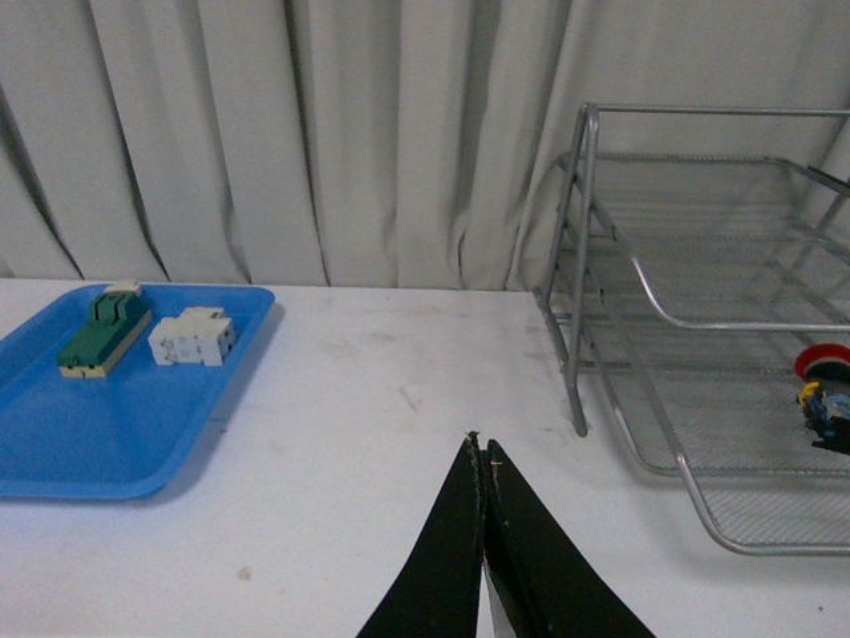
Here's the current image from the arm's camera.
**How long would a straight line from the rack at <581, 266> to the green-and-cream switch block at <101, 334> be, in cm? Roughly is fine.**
51 cm.

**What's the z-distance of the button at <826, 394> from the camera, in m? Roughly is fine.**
0.35 m.

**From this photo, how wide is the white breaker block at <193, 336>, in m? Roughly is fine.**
0.09 m.

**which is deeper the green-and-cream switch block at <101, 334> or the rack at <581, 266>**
The green-and-cream switch block.

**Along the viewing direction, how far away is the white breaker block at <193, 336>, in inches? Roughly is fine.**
22 in.

